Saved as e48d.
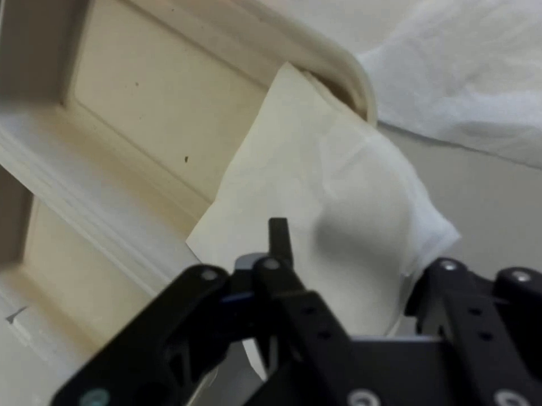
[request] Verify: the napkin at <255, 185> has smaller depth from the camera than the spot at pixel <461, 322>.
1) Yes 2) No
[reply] 2)
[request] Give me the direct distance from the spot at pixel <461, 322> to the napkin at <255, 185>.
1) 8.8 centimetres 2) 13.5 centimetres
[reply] 2)
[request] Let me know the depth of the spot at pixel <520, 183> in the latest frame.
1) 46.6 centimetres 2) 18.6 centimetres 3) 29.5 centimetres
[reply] 2)
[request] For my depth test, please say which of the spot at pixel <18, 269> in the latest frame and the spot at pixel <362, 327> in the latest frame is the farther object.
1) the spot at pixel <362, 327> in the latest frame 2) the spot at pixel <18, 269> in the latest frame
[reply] 2)
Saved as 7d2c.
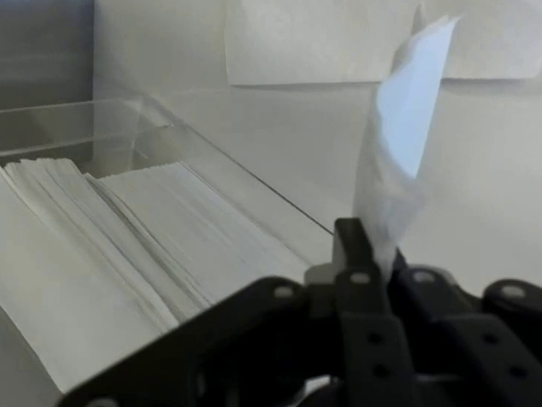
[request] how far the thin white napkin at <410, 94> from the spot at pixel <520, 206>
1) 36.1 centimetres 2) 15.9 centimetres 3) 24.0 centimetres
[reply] 2)
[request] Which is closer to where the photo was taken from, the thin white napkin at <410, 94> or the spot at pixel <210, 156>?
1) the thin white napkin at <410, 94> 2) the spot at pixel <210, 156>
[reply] 1)
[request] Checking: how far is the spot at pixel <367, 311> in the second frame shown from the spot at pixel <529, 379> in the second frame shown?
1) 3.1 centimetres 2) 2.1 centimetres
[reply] 1)
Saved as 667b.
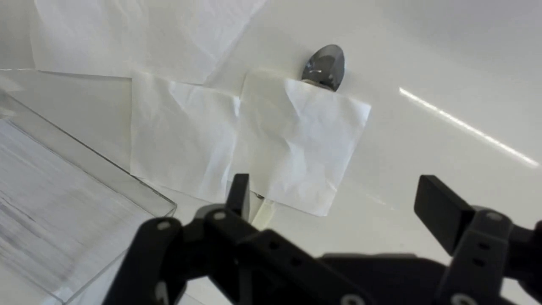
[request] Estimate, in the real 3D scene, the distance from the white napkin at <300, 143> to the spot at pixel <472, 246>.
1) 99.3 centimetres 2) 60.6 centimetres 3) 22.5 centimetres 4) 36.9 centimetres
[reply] 3)
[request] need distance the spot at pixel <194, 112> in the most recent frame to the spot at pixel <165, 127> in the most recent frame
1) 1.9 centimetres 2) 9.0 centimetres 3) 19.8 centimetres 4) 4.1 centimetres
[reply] 4)
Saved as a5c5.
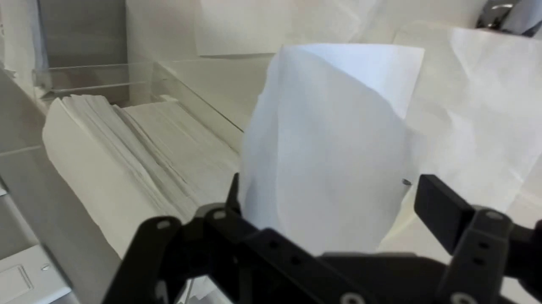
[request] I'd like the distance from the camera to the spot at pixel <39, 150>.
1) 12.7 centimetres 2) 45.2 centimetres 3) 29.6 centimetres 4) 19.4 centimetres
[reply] 2)
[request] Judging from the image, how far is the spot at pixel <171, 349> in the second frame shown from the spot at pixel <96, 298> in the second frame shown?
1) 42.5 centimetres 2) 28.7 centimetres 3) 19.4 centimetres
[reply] 3)
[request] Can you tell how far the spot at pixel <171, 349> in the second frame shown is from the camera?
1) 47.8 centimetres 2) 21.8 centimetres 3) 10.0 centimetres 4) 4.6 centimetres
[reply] 3)
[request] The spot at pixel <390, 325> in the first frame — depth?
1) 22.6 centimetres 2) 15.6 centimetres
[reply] 2)
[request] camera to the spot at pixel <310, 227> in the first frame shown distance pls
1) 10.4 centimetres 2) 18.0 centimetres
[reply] 2)
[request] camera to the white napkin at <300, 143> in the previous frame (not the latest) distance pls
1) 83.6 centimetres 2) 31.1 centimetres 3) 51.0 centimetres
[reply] 2)
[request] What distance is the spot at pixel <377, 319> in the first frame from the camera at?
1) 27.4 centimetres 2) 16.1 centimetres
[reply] 2)
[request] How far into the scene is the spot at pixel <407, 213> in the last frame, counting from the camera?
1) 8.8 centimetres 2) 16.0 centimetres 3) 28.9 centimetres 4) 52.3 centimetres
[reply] 3)
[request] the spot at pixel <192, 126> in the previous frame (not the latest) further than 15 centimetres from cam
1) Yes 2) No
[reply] 1)
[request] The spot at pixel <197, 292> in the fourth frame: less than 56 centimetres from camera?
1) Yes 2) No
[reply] 1)
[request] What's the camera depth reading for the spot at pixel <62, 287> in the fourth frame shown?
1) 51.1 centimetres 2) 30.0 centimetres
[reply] 2)
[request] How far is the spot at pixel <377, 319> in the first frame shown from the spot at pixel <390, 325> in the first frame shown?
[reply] 0.7 centimetres
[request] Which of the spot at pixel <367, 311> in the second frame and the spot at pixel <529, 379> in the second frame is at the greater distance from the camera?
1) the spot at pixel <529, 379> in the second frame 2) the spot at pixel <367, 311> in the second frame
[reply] 2)
